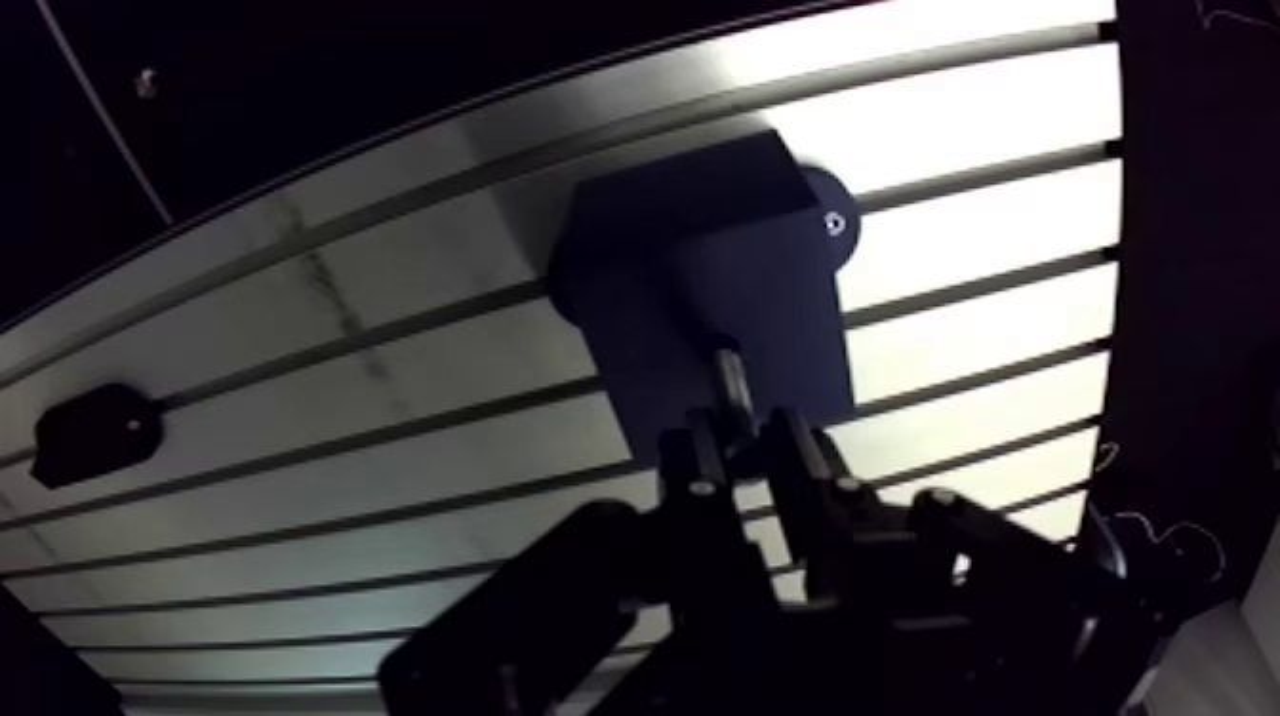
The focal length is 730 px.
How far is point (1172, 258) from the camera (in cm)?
131.7
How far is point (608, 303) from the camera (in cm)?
20.4
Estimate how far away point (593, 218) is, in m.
0.22
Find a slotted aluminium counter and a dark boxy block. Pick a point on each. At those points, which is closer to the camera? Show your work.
Slotted aluminium counter: at (970, 117), depth ≈ 23.6 cm
Dark boxy block: at (701, 267), depth ≈ 19.8 cm
Depths: 19.8 < 23.6
Closer to the camera: dark boxy block
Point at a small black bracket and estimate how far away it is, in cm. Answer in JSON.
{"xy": [90, 429], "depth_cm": 31.3}
